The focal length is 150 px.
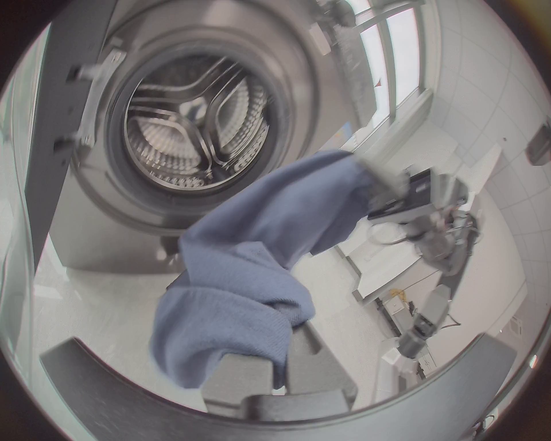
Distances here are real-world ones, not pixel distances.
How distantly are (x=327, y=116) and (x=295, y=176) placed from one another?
0.251m

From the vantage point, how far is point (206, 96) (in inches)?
13.19

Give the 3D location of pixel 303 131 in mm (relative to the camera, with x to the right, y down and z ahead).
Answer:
(61, -189, 288)

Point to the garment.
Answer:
(252, 270)

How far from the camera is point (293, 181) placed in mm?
130

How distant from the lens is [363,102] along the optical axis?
0.871ft

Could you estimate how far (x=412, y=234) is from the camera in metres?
0.146

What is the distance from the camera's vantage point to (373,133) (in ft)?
5.167

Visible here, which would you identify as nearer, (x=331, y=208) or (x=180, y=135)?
(x=331, y=208)

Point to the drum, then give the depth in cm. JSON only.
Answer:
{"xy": [192, 137], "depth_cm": 42.2}

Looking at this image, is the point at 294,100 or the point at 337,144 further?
the point at 337,144

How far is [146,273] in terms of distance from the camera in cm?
36.9

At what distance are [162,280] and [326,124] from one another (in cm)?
66.3

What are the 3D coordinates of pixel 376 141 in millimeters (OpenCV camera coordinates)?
(1287, -1010, 1549)

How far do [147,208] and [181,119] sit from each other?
1.026ft

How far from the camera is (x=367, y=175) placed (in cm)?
13.8

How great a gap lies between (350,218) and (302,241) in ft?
0.236

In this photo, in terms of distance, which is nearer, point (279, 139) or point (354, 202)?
point (354, 202)

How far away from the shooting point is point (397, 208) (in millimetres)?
139
